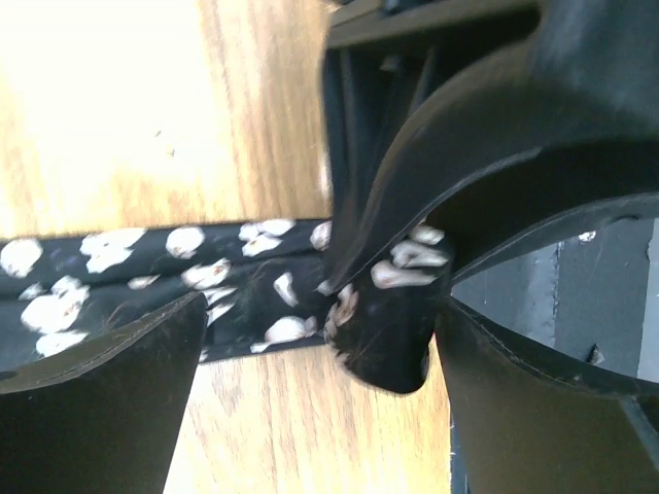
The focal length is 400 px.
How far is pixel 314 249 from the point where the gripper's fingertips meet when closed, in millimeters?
27

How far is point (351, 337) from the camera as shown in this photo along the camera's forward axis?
12.1 centimetres

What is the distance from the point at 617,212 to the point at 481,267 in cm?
4.0

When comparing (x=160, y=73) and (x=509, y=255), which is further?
(x=160, y=73)

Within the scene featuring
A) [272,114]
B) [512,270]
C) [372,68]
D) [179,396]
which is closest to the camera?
[372,68]

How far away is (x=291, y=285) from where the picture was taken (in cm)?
16.2

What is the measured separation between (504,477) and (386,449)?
0.13m

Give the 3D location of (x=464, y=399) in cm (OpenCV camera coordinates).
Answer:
(3.8, 4.2, 11.4)

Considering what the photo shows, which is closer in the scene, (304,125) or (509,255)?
(509,255)

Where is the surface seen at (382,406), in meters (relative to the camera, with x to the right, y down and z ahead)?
(0.025, 0.077, 0.202)

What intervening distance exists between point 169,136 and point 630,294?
0.823 ft

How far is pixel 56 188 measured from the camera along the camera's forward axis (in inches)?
5.63

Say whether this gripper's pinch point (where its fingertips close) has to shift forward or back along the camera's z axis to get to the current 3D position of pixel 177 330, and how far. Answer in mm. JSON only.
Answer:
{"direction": "back", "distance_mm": 23}

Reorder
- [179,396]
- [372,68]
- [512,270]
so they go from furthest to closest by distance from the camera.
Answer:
[512,270] > [179,396] > [372,68]

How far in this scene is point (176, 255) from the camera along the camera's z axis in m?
0.15

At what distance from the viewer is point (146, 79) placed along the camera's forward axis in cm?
14.3

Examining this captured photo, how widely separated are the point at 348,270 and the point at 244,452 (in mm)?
117

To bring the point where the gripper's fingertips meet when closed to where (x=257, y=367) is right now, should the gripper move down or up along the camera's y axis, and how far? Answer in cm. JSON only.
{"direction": "down", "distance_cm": 3.3}

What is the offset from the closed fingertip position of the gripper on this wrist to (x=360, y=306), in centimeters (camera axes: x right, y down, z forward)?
(1.5, -0.3, -3.0)

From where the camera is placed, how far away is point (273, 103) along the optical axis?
0.16m

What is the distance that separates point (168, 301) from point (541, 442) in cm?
12.9

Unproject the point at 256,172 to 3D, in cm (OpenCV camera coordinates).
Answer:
(-3.0, -3.2, 16.0)

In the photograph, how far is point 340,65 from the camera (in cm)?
11.5

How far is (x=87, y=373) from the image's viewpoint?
0.08 m

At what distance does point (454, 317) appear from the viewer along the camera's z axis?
4.84 inches

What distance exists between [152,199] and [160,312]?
2.01 inches
